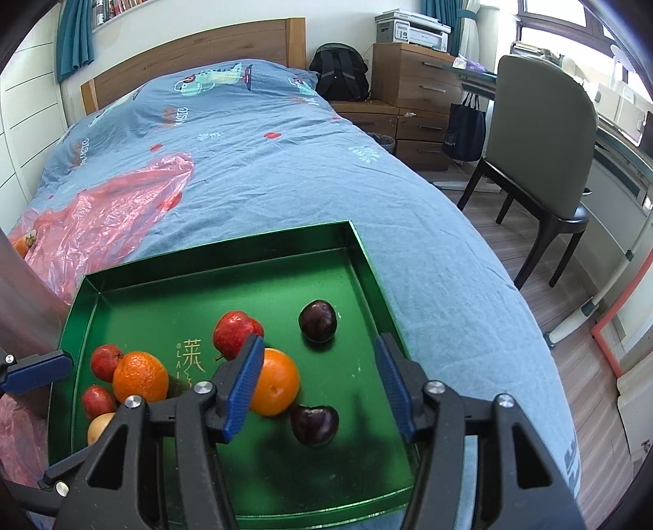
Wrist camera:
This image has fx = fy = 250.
**Question:** In this picture, how far from the camera is the blue bedspread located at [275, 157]?
**Answer:** Approximately 405 mm.

**Question:** With the gripper opened to 10 mm, will the dark plum located at [318, 323] fit between the fingers? Reply YES or NO.
**Answer:** NO.

